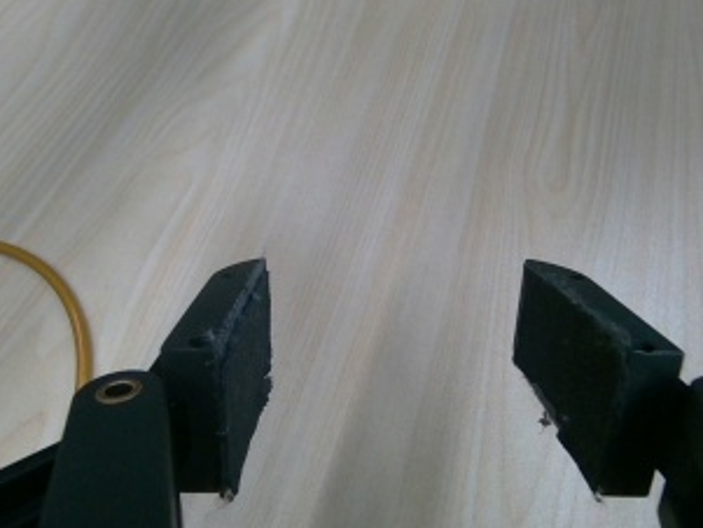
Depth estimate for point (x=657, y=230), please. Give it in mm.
209 millimeters
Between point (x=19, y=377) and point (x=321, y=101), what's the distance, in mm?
179 millimeters
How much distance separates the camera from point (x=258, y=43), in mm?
280 millimeters
